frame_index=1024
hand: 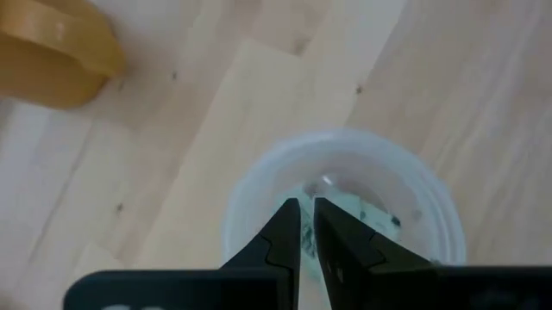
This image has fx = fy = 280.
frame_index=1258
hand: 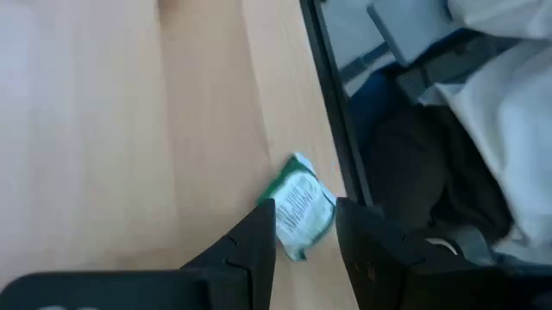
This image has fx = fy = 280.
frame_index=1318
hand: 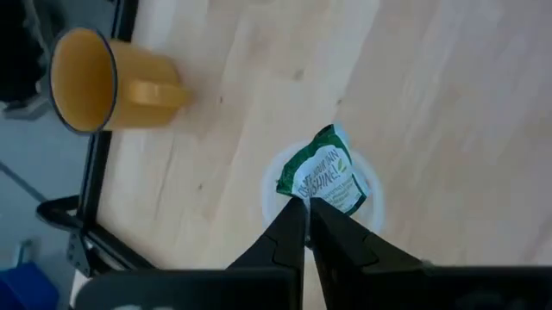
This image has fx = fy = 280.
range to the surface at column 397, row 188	26 centimeters
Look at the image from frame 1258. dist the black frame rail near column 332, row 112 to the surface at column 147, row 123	8 centimeters
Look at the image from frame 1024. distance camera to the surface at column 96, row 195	22 centimeters
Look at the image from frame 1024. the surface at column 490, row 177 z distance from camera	15 centimeters
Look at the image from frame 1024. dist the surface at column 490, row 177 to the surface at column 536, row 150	3 centimeters
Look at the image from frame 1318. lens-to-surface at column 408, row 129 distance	25 centimeters
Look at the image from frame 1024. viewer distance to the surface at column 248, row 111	19 centimeters
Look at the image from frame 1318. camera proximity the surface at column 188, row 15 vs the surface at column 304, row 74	the surface at column 304, row 74
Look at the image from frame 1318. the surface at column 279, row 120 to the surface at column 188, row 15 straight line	17 centimeters
